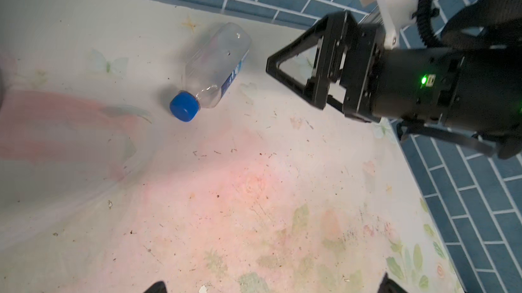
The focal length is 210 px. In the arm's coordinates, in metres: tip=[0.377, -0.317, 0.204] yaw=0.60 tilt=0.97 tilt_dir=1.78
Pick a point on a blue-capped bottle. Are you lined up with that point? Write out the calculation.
Blue-capped bottle: pixel (213, 67)
Where the gripper would land if lowered straight down: (188, 274)
Offset right in the picture ≈ -0.014 m, after correcting for the viewing angle (in raw pixels, the point is right of the landing spot)
Offset up in the picture ≈ 0.234 m
Picture right, in the arm's axes = (cos(yaw), sin(yaw)) = (cos(0.60), sin(0.60)) = (0.825, 0.565)
Picture up, in the arm's axes = (-sin(yaw), cos(yaw)) = (-0.565, 0.825)
Move = offset right × picture right + offset up × picture up = -0.014 × (0.825, 0.565) + 0.234 × (-0.565, 0.825) = (-0.144, 0.185) m
New position = tip + move = (0.377, -0.317) + (-0.144, 0.185) = (0.233, -0.132) m
Length of the move = √((-0.144)² + 0.185²) = 0.234 m
Lined up (within 0.02 m)? 0.234 ≥ 0.02, so no
